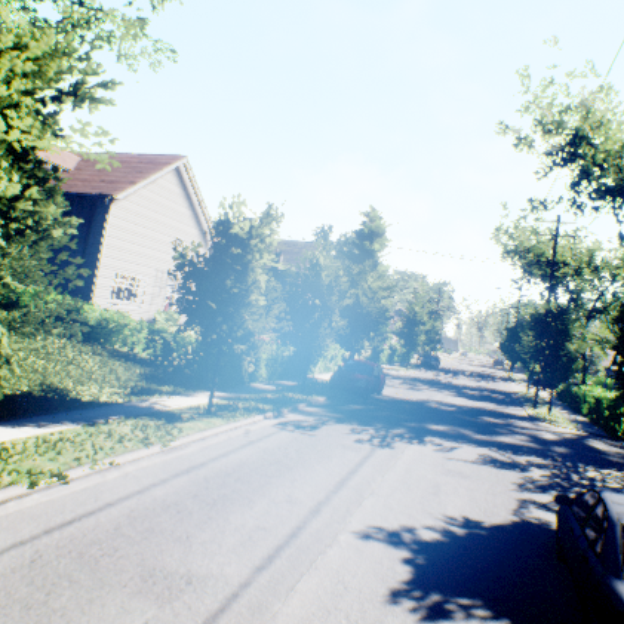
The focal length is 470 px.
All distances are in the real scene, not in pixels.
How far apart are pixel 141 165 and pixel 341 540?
29024 millimetres

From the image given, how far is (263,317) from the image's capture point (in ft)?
45.1

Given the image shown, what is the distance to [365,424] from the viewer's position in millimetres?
16539

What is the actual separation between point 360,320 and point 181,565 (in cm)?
2132

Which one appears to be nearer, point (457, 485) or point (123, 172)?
point (457, 485)

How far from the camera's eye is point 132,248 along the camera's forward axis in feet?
94.5

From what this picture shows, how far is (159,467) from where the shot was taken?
30.7 ft

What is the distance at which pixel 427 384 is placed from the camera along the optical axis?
3462 cm

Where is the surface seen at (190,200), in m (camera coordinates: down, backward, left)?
(-7.87, -33.28, 8.55)

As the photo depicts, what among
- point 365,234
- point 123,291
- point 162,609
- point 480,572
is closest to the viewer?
point 162,609

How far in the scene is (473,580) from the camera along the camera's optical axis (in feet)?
22.2

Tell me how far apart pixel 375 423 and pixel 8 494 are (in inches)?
476

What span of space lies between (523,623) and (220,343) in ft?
33.2

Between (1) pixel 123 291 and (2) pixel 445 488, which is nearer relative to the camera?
(2) pixel 445 488

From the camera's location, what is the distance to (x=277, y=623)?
520 cm

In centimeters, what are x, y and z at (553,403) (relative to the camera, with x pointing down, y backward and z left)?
(656, -3403, -1736)

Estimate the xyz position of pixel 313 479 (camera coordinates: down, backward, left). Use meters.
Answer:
(3.46, -10.00, -0.04)

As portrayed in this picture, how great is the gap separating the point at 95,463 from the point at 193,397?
24.4ft

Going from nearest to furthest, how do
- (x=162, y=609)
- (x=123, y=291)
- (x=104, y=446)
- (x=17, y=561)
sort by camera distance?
(x=162, y=609) → (x=17, y=561) → (x=104, y=446) → (x=123, y=291)

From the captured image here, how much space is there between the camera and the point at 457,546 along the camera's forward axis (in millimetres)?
7808

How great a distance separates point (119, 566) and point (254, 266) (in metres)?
8.74

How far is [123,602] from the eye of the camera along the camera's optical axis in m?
5.17

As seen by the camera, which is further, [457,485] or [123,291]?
[123,291]
